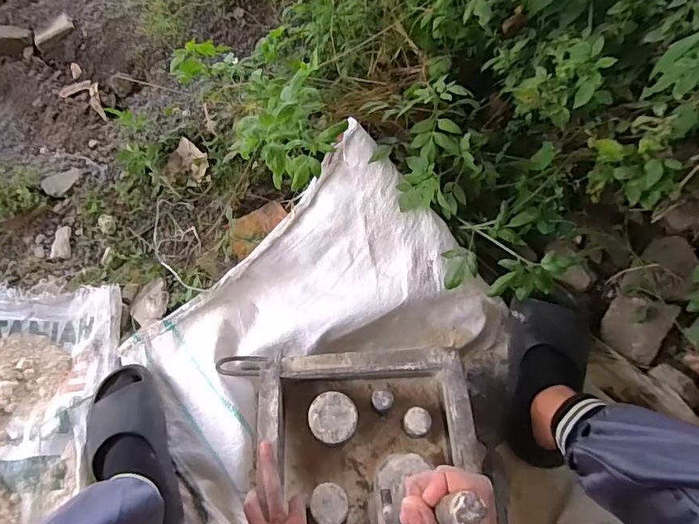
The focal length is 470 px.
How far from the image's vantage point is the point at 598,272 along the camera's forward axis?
77.8 centimetres

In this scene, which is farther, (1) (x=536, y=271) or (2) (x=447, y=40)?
(2) (x=447, y=40)

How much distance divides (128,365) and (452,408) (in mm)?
464

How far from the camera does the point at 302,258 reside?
70.7cm

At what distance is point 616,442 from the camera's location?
49.0 centimetres

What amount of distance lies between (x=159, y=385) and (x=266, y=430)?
0.775 ft

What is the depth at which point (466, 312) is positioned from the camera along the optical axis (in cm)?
73.7

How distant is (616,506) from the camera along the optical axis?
0.494 m

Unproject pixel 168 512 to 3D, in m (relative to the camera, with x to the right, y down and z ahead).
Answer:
(-0.242, 0.330, 0.630)

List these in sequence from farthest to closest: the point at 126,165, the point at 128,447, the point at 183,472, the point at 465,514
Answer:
the point at 126,165, the point at 183,472, the point at 128,447, the point at 465,514

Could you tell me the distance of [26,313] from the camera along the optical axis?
2.418 ft

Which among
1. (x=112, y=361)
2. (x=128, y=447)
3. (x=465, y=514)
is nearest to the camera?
(x=465, y=514)

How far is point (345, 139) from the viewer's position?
0.655m

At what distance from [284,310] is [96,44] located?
0.850 metres

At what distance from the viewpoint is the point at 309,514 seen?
0.541m

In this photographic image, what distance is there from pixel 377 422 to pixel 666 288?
1.548 feet

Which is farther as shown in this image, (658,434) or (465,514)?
(658,434)

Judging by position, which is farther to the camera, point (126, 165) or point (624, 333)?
point (126, 165)

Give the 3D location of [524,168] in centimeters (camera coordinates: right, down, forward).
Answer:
(24.1, -13.3, 68.2)

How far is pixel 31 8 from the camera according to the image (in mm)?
1125

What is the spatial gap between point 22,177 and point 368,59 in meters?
0.711

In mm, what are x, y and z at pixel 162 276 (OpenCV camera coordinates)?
(-321, 23, 782)

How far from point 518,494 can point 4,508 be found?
673mm
